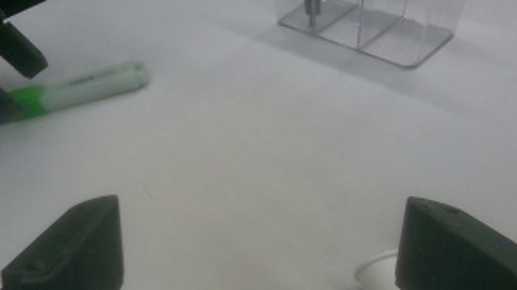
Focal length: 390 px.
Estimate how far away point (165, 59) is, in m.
0.320
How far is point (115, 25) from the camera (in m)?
0.375
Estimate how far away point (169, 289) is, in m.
0.185
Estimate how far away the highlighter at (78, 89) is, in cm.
29.5
